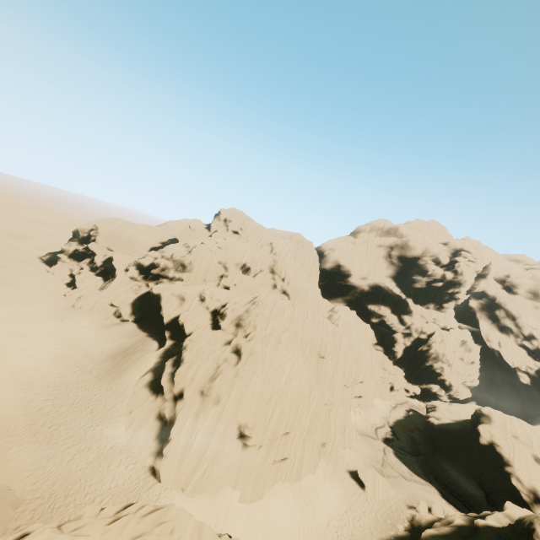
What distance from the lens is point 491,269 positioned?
218 feet

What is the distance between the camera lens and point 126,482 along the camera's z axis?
20.2 m

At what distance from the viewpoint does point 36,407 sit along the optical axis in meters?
23.7

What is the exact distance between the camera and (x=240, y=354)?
29.9 m

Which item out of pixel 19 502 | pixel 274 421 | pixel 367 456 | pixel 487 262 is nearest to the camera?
pixel 19 502

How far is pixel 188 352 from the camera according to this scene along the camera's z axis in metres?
30.8

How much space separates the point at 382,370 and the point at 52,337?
190ft

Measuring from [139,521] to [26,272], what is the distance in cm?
6482

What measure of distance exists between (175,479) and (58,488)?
7.71 m

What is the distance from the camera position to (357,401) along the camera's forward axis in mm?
47719

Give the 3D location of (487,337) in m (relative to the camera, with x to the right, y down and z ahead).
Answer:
(54.82, 17.14, 68.12)

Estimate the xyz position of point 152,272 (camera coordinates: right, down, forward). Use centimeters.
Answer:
(-2246, 56, 5153)

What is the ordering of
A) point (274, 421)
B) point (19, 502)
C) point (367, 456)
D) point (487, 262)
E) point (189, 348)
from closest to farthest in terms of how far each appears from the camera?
point (19, 502), point (274, 421), point (189, 348), point (367, 456), point (487, 262)

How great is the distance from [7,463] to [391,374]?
204 ft

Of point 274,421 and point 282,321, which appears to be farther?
point 282,321

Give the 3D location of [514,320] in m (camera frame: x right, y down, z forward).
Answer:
(63.16, 12.98, 69.81)

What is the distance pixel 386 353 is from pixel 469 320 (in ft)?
111

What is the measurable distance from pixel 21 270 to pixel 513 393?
11070 cm

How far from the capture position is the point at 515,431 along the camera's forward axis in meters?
34.9

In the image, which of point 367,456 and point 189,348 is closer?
point 189,348

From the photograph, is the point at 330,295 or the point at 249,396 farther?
the point at 330,295

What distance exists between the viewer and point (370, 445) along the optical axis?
39469 millimetres

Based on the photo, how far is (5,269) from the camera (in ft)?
169
